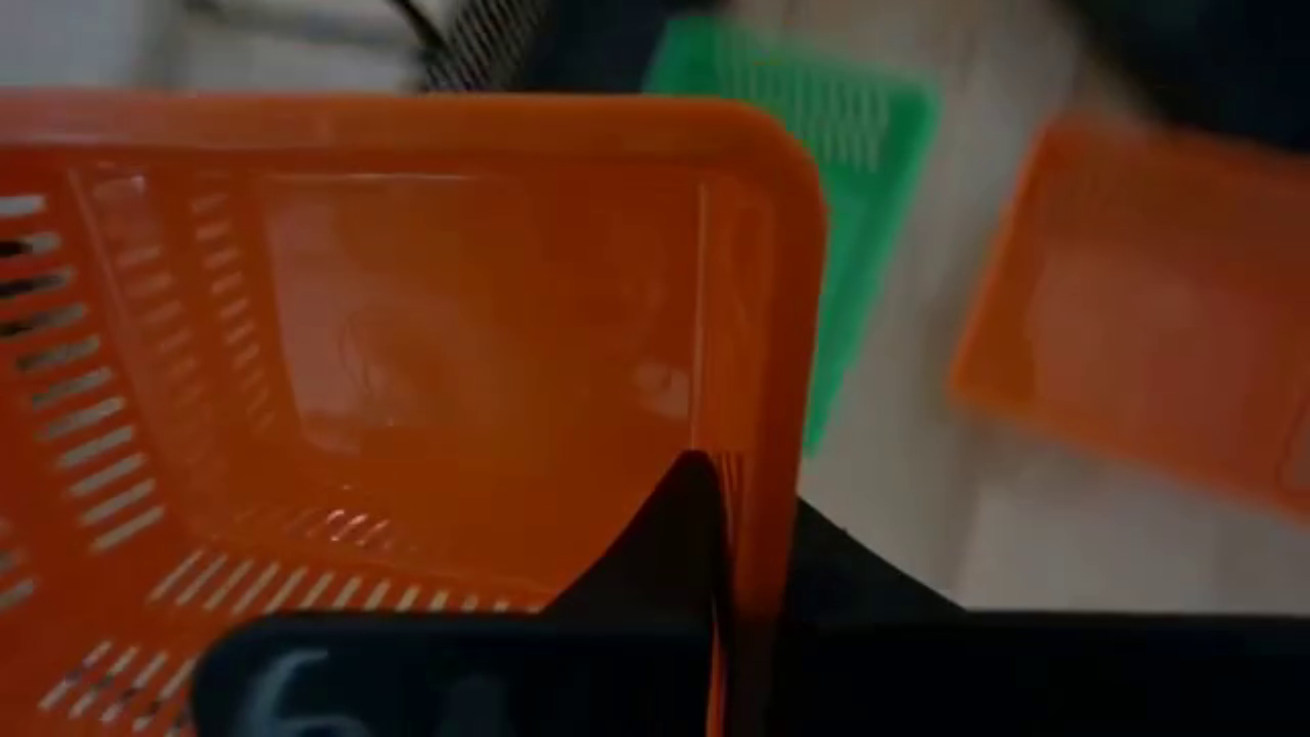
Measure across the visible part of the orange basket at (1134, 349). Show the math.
True span ≈ 14.1 cm
Opposite edges: (1125, 458), (1227, 144)
Apparent span = √((1227 - 1125)² + (458 - 144)²) = 330 px
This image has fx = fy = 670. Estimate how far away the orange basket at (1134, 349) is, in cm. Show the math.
Depth = focal length × true span / apparent span = 670 × 14.1 / 330 = 28.6 cm
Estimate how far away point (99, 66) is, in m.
0.406
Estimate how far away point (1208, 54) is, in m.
0.277
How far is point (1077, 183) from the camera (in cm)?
29.3
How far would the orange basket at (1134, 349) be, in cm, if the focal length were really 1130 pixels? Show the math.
Depth = focal length × true span / apparent span = 1130 × 14.1 / 330 = 48.3 cm
